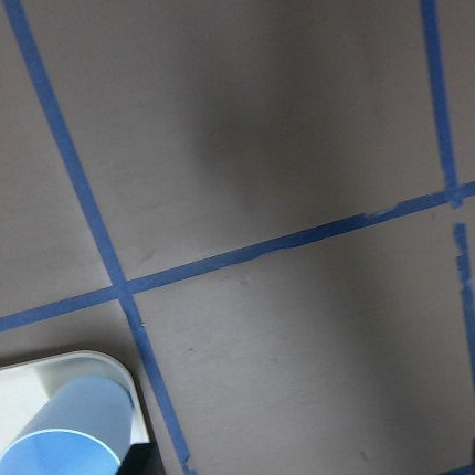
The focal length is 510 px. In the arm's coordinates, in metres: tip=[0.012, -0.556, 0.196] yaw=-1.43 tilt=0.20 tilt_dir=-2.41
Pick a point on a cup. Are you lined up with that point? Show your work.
Cup: pixel (56, 470)
Spot straight below the gripper: (258, 268)
Offset right in the image ≈ -0.145 m
Offset up in the image ≈ -0.126 m
Image right, in the arm's axes = (cos(yaw), sin(yaw)) = (cos(-1.43), sin(-1.43)) = (0.140, -0.990)
Image up, in the arm's axes = (-sin(yaw), cos(yaw)) = (0.990, 0.140)
Move = offset right * image right + offset up * image up = -0.145 * (0.140, -0.990) + (-0.126) * (0.990, 0.140) = (-0.145, 0.126) m
Goal = tip + move = (0.012, -0.556) + (-0.145, 0.126) = (-0.133, -0.430) m
Length of the move = sqrt((-0.145)^2 + 0.126^2) = 0.192 m
Lined up (within 0.02 m)? 0.192 >= 0.02, so no
